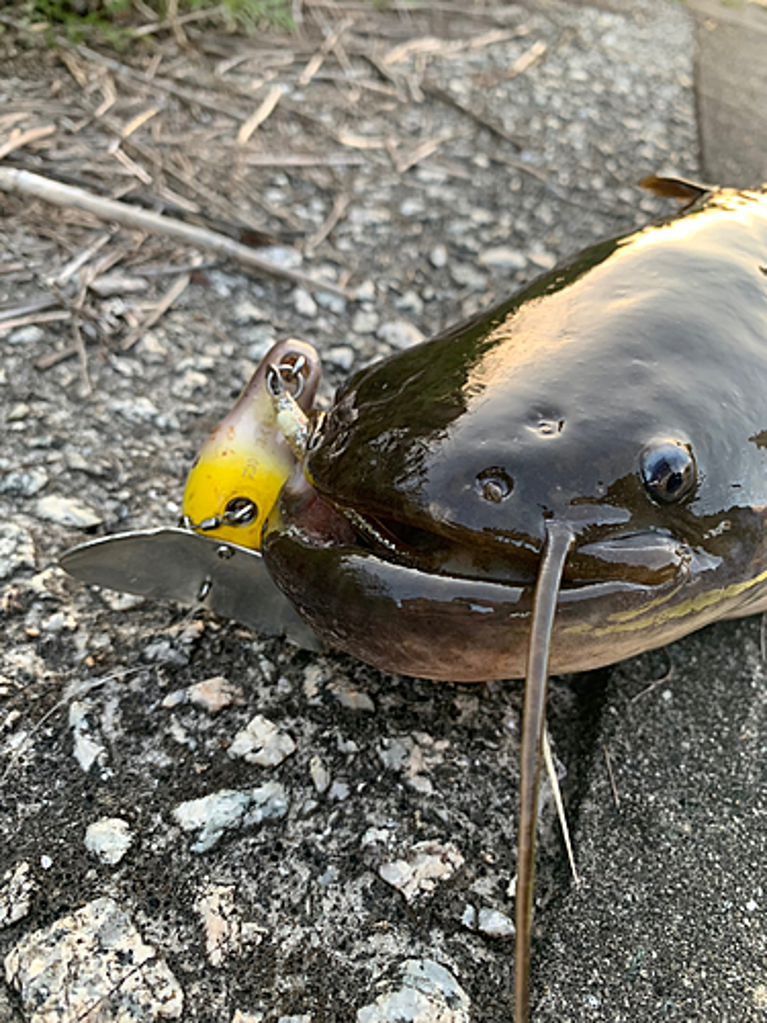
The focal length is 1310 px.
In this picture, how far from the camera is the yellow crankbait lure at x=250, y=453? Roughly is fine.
10 inches
